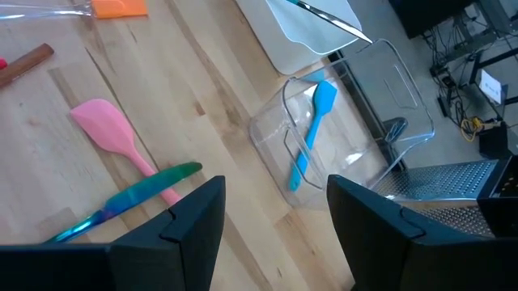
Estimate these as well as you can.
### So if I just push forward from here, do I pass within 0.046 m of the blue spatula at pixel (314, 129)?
No.

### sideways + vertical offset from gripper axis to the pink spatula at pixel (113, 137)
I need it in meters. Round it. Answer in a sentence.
To center the pink spatula at pixel (113, 137) on the tool axis, the gripper moves 0.16 m to the left and 0.04 m down.

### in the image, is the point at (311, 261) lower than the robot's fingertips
Yes.

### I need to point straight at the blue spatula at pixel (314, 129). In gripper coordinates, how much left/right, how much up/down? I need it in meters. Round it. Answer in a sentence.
The alignment correction needed for the blue spatula at pixel (314, 129) in the tool frame is 0.08 m to the right and 0.07 m down.

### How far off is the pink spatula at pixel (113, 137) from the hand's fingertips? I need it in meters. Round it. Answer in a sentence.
The straight-line distance between the gripper tips and the pink spatula at pixel (113, 137) is 0.24 m.

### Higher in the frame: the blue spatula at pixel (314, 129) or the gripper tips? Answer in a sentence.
In the frame, the blue spatula at pixel (314, 129) appears higher than the gripper tips.

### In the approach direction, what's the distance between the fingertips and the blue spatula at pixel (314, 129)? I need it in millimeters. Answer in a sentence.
The approach-axis offset between the TCP and the blue spatula at pixel (314, 129) is 300 mm.

